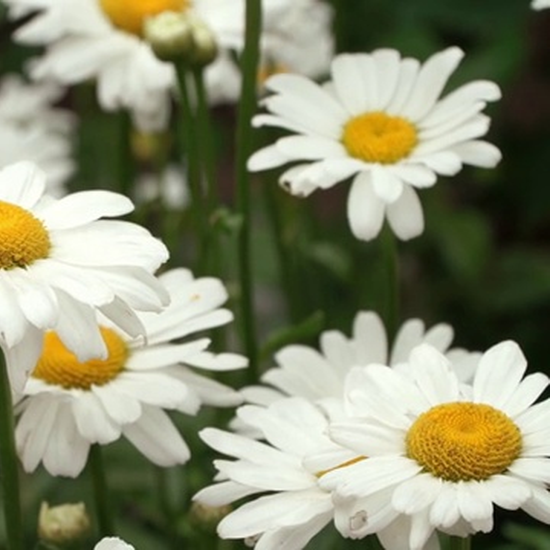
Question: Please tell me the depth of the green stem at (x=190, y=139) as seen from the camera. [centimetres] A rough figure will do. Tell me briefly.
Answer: Close to 60 cm.

